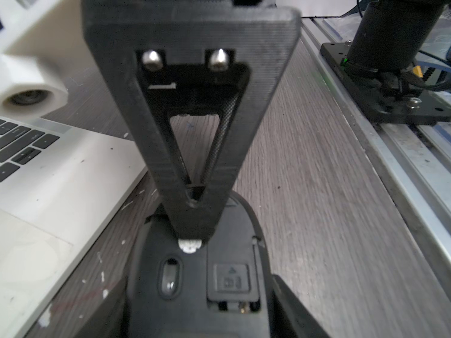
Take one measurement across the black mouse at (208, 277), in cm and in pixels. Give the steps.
Physical span ≈ 5.7 cm
Edges: (129, 277), (271, 277)
Span in the image = 271 − 129 = 142 px
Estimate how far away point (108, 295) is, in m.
0.08
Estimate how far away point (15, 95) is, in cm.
9.5
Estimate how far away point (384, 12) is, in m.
0.21
